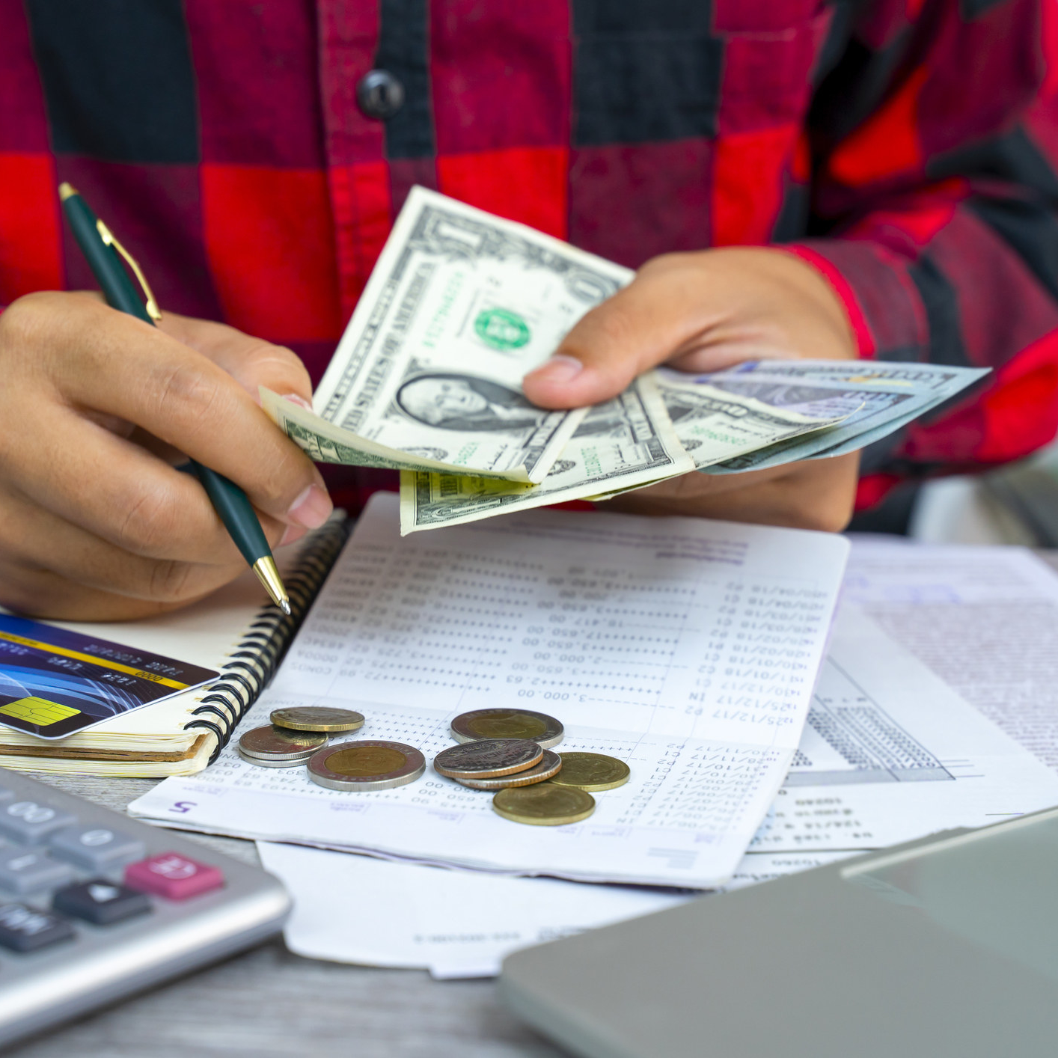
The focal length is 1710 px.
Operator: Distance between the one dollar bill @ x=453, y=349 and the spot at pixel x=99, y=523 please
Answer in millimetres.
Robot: 115 mm
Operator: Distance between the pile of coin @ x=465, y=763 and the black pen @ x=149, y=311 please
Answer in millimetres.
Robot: 140 mm
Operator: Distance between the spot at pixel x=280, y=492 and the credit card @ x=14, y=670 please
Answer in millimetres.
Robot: 66 mm
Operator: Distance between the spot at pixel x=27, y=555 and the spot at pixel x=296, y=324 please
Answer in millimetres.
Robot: 154 mm
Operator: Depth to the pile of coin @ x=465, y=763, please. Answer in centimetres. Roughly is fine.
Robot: 31 cm
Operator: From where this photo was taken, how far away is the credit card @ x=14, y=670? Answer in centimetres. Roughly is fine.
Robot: 35 cm
